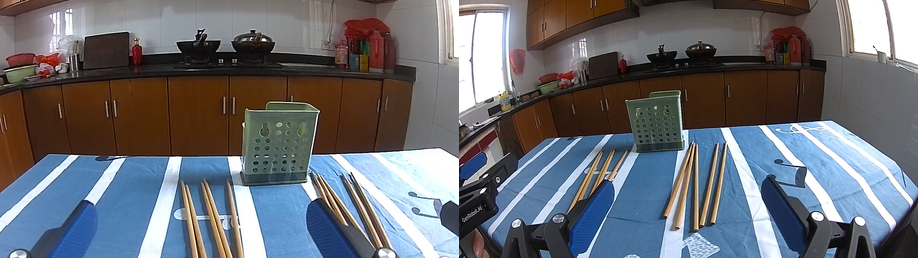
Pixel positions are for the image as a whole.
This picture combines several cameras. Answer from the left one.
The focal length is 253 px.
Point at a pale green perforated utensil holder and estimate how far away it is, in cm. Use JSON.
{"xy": [279, 143], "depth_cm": 42.5}
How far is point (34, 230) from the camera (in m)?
0.30
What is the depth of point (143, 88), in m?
1.52
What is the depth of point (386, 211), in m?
0.33
